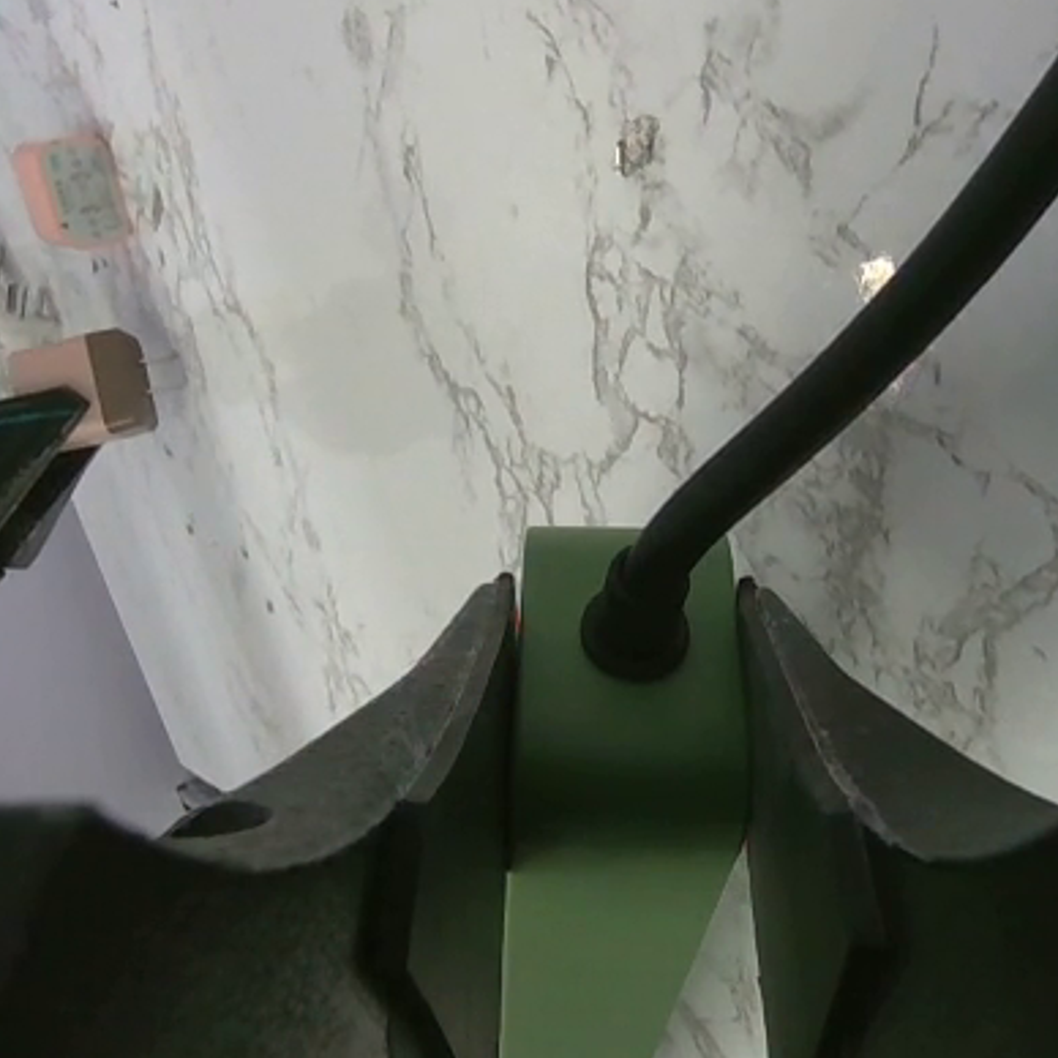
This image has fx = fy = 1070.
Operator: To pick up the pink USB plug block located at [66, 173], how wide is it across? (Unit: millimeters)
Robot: Approximately 37 mm
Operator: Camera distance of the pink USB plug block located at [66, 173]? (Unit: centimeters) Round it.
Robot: Approximately 41 cm
